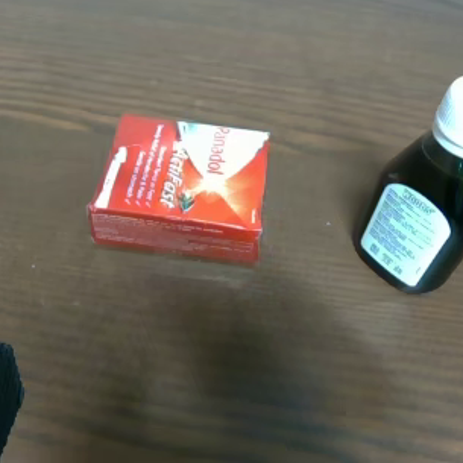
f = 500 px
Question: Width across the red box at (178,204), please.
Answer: Measured across, the red box at (178,204) comes to 3.1 in.

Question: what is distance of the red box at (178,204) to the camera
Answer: From where the picture was taken, the red box at (178,204) is about 9.5 in away.

